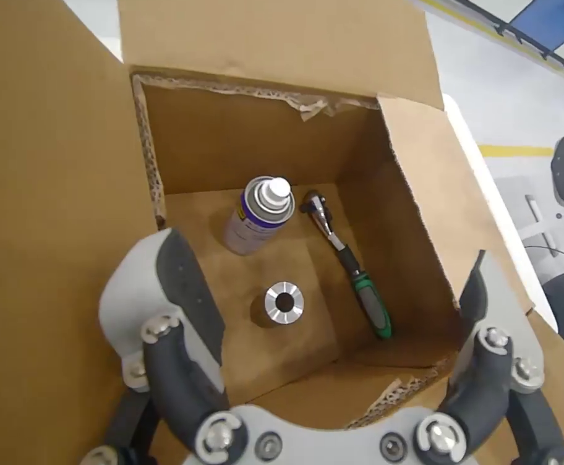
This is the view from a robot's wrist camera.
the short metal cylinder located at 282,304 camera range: 28.4 cm.
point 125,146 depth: 16.0 cm.
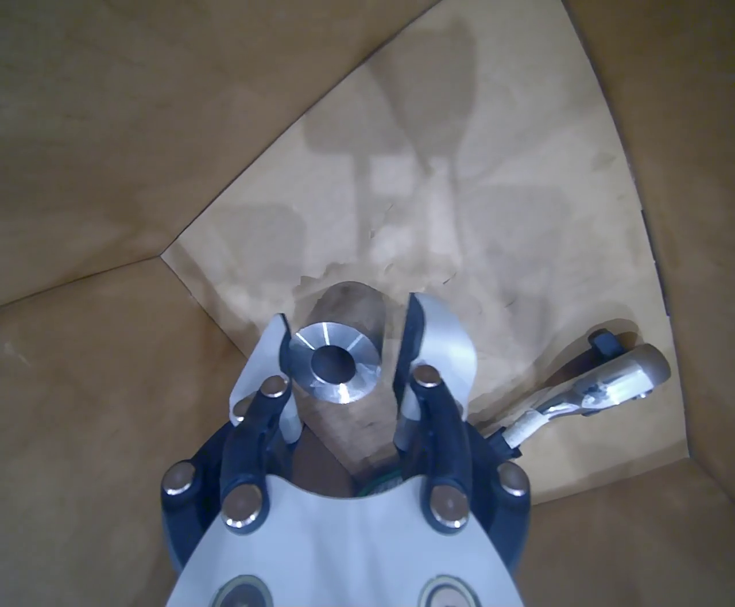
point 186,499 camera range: 6.9 cm.
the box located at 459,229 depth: 13.5 cm.
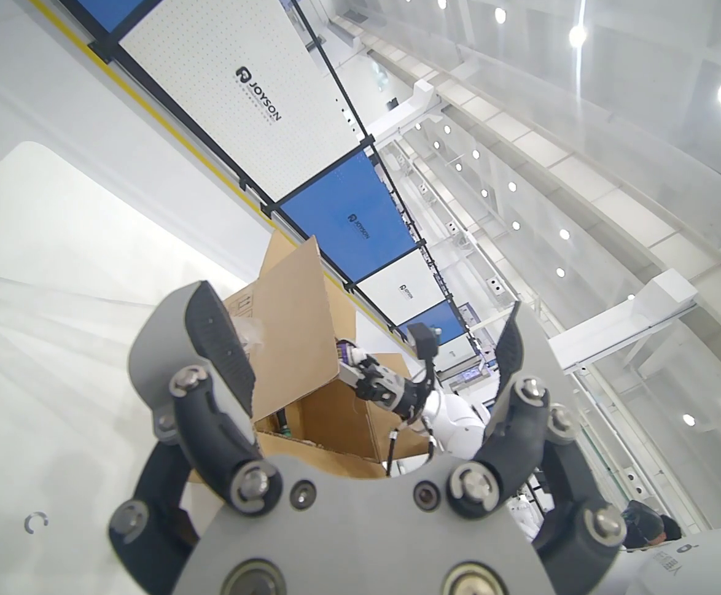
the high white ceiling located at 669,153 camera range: 573.1 cm.
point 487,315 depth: 882.0 cm.
